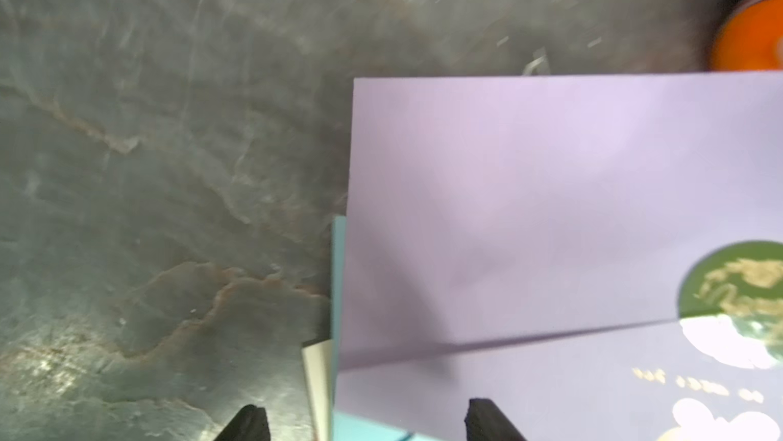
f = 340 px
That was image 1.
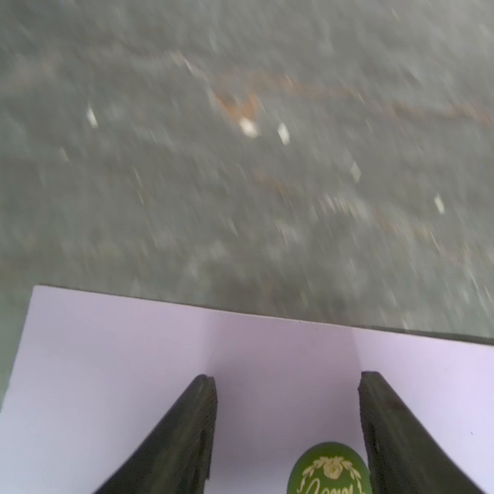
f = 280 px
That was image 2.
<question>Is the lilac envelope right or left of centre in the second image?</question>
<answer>Left</answer>
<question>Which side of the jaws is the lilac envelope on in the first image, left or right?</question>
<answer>Right</answer>
